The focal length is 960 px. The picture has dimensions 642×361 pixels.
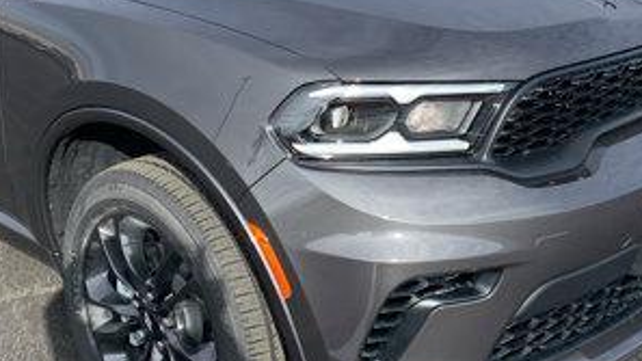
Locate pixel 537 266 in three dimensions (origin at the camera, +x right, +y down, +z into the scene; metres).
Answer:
(0.47, 0.19, 2.17)

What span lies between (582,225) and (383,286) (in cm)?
49

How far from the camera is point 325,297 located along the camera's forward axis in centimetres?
212

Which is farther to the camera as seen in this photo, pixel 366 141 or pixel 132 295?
pixel 132 295

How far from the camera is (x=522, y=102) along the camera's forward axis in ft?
7.12

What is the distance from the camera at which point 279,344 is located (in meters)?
2.30

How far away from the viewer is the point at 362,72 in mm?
2098

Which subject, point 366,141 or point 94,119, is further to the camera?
point 94,119

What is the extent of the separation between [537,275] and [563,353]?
1.03ft

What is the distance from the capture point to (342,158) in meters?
2.10

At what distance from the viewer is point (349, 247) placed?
81.0 inches

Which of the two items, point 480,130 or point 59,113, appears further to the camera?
point 59,113

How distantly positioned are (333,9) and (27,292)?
79.5 inches

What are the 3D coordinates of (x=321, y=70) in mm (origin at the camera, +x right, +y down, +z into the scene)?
(0, -242, 2099)

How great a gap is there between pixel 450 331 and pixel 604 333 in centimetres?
56

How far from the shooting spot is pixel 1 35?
111 inches

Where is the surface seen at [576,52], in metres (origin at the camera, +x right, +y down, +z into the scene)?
(0.60, -0.30, 2.29)

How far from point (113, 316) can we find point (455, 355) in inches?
43.2

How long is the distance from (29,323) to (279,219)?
1705mm

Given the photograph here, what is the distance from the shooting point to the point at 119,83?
2417 mm

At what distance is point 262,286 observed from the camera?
2253 mm
